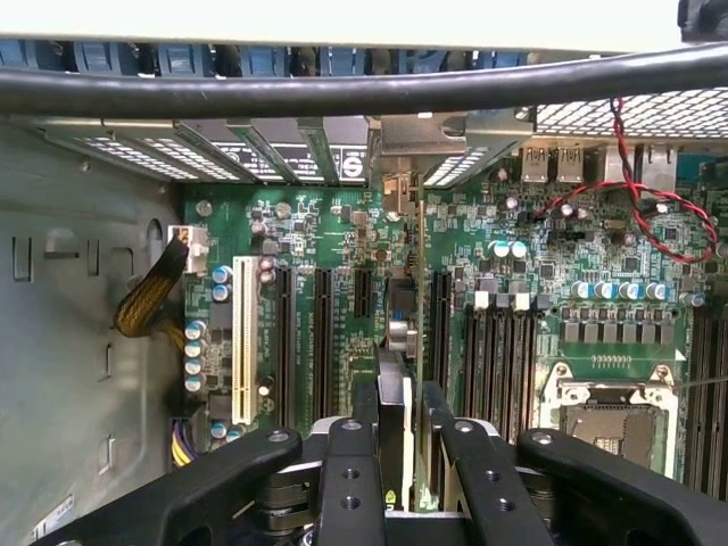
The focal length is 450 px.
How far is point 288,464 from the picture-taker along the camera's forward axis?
9.9 cm

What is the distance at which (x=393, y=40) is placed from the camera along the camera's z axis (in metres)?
0.084

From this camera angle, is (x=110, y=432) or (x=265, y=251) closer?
(x=110, y=432)

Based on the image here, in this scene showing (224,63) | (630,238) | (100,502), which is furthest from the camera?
(630,238)

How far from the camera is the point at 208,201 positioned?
0.237m

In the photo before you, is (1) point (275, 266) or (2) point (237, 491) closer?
(2) point (237, 491)

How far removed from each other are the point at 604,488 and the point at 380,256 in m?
0.163

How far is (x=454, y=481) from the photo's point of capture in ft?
0.303

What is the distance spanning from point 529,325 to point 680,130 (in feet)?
0.364

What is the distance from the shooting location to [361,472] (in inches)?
3.49

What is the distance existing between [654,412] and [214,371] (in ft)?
0.783

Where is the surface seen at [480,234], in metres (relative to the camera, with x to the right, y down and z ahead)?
(0.062, -0.023, 0.238)

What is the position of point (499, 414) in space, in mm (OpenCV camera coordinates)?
(74, 73, 240)

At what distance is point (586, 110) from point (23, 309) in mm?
200

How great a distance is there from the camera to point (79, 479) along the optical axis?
6.53 inches

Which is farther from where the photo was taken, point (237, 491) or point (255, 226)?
point (255, 226)

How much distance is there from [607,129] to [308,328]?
0.553 feet

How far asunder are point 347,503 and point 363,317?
161 millimetres

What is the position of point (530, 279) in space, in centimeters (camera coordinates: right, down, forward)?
(9.0, 0.1, 23.9)

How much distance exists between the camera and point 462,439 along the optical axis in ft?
0.345

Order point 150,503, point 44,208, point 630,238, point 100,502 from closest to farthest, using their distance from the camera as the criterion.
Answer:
point 150,503, point 44,208, point 100,502, point 630,238

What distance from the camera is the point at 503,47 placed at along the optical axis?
85 mm

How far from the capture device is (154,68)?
122 millimetres
